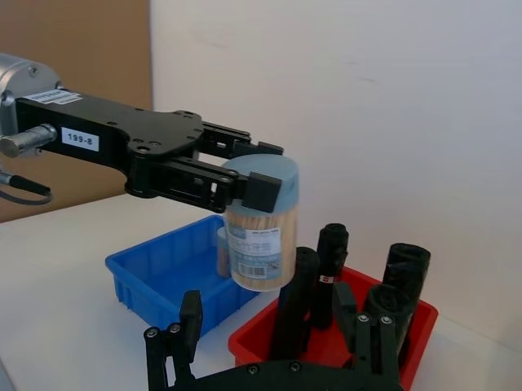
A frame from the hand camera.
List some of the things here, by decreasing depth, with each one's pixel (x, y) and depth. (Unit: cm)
blue plastic bin: [152, 277]; 53.9 cm
black bottle: [332, 245]; 41.5 cm
red plastic bin: [249, 344]; 37.5 cm
black bottle: [290, 333]; 36.9 cm
black bottle: [407, 265]; 36.3 cm
black bottle: [382, 299]; 29.6 cm
clear plastic container: [262, 245]; 19.6 cm

